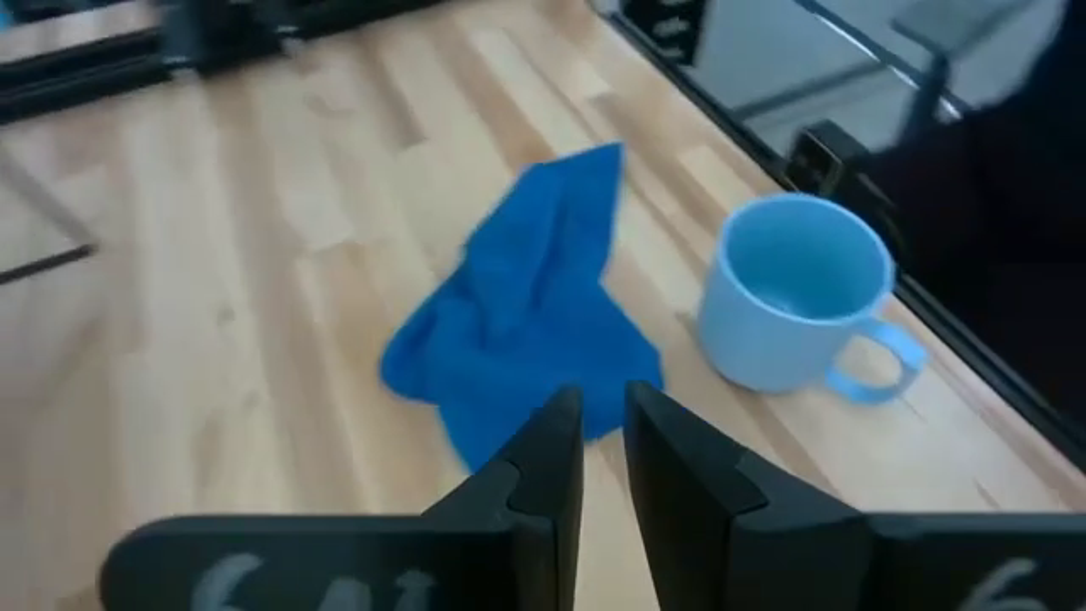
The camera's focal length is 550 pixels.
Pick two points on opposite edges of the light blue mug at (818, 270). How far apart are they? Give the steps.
Physical size ≈ 10.3 cm
Endpoints: (806, 384), (826, 200)
Size in the image = sqrt((826 - 806)^2 + (384 - 200)^2) = 185 px
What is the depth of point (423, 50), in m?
0.58
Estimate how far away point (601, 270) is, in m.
0.39
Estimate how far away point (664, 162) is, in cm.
45.8
